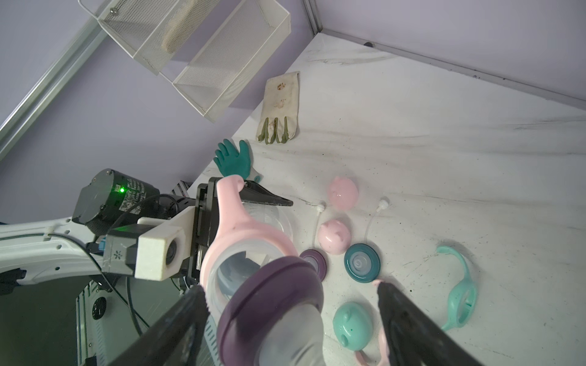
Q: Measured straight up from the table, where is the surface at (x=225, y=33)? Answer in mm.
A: Its height is 209 millimeters.
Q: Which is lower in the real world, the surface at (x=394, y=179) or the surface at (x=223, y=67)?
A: It's the surface at (x=394, y=179).
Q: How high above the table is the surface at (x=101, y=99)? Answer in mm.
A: It's 310 millimeters up.
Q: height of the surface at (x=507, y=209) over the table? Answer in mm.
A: Its height is 0 millimeters.
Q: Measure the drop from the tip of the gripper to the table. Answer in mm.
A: The drop is 368 millimeters.
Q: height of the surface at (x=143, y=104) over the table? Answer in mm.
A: It's 242 millimeters up.
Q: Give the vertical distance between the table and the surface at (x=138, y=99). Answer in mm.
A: Its height is 256 millimeters.
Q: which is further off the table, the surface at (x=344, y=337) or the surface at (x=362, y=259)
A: It's the surface at (x=344, y=337).
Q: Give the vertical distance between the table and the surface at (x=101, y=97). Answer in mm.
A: Its height is 312 millimeters.
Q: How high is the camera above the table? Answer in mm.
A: The camera is at 466 millimeters.
